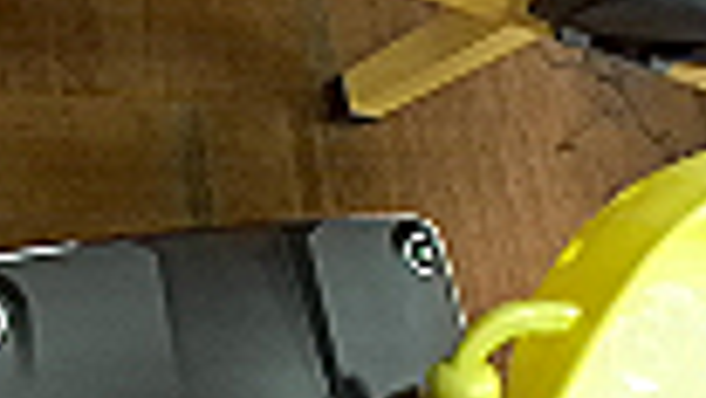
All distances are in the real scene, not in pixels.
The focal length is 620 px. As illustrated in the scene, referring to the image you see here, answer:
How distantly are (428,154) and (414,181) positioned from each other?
8.0cm

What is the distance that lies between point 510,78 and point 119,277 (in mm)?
1188

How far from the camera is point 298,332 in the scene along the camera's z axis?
760mm

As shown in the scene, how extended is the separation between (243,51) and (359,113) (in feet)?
0.775

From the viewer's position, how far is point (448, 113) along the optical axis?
1.392 m

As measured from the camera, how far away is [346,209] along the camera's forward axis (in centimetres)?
116.7

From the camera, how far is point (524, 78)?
159.0 centimetres

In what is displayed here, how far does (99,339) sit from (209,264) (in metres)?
0.161

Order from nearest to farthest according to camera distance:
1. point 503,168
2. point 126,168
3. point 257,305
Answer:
point 257,305
point 126,168
point 503,168

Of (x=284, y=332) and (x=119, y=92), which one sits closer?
(x=284, y=332)

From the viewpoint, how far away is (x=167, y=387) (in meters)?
0.622

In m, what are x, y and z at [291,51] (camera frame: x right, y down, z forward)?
(-0.116, -0.278, 1.154)

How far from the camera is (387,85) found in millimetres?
1044

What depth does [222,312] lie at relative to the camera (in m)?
0.716

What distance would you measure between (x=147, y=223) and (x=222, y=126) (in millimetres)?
207

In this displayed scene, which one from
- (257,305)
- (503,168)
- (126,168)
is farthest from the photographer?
(503,168)

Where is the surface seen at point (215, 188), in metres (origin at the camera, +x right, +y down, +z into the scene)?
(-0.222, -0.017, 1.014)

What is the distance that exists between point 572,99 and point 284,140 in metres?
0.965

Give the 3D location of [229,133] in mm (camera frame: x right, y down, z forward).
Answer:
(-208, -110, 1047)

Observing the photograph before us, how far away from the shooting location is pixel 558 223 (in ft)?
5.102

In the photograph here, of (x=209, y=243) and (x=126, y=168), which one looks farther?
(x=126, y=168)

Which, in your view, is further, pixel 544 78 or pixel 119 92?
pixel 544 78

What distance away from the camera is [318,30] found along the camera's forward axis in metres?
1.202
